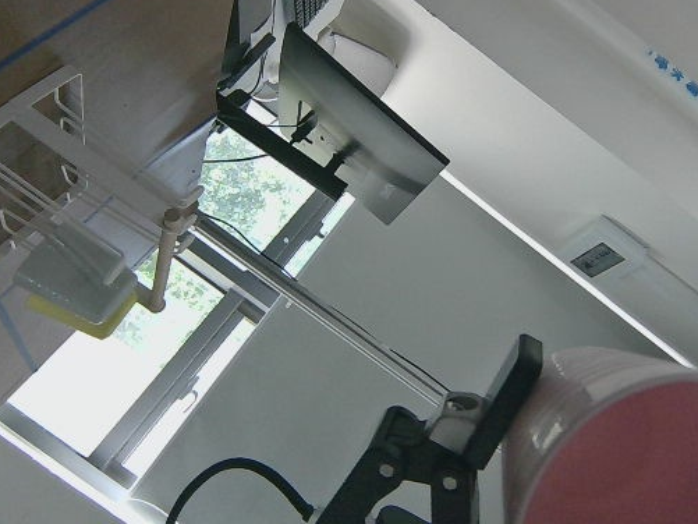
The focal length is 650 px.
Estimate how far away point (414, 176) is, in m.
1.079
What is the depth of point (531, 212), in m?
2.840
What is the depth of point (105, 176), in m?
0.556
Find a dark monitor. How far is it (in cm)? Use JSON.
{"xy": [350, 133], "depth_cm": 109.3}
